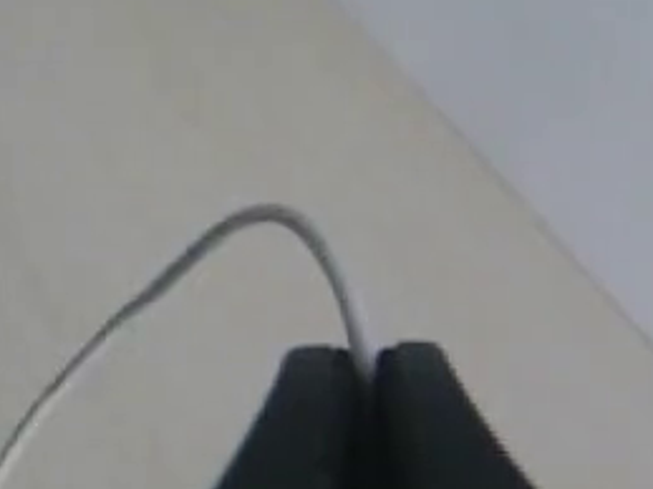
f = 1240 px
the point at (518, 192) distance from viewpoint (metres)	0.750
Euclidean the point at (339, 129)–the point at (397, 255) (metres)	0.097
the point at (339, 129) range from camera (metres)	0.760
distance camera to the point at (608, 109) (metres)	0.661
